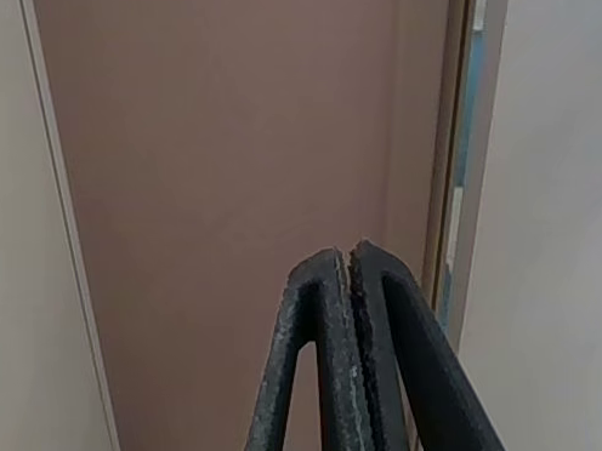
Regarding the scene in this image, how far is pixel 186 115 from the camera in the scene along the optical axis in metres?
0.633

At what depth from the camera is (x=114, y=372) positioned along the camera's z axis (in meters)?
0.759

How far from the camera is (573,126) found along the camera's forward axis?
552 millimetres

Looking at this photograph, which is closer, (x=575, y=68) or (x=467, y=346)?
(x=575, y=68)

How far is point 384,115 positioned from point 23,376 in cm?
34.8

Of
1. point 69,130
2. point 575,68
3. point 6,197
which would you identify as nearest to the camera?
point 6,197

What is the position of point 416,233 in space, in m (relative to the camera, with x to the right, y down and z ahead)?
(0.100, 0.007, 0.688)

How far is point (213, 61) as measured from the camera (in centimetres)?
61.2

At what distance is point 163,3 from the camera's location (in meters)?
0.591

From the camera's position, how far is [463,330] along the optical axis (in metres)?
0.633

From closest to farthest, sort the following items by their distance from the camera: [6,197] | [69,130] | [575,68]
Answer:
[6,197] < [575,68] < [69,130]

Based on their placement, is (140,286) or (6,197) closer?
(6,197)

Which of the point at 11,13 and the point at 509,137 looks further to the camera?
the point at 509,137

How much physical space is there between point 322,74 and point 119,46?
155mm

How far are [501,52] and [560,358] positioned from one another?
266 mm

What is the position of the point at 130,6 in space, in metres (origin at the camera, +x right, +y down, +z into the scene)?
(-0.125, -0.159, 0.591)

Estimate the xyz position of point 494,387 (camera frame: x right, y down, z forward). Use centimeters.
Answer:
(16.3, 13.6, 66.0)

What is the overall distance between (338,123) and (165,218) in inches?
6.59

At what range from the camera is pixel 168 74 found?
24.25 inches

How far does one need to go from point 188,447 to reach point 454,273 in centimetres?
36.4

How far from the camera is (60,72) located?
0.612 metres

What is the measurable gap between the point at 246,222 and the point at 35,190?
228 mm

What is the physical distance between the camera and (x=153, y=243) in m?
0.687
